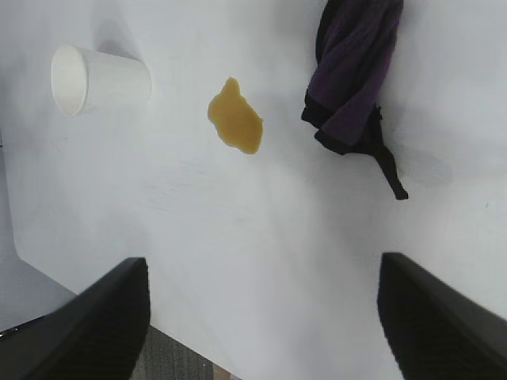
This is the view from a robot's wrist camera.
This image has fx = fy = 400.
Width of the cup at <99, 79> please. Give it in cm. around 5.7 centimeters
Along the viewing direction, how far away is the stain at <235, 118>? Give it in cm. around 36.8 centimeters
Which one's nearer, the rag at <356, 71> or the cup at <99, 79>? the rag
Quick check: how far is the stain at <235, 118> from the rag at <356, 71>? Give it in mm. around 135 millimeters
